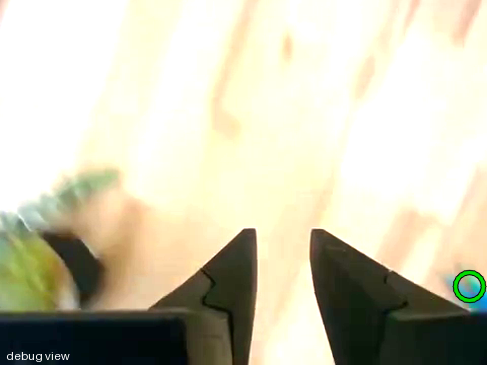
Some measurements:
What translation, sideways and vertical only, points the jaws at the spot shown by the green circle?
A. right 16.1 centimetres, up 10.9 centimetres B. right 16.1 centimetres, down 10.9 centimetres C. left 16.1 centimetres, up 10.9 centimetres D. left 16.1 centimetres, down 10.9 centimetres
B.
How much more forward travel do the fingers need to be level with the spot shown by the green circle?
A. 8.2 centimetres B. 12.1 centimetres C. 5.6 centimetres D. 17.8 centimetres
B.
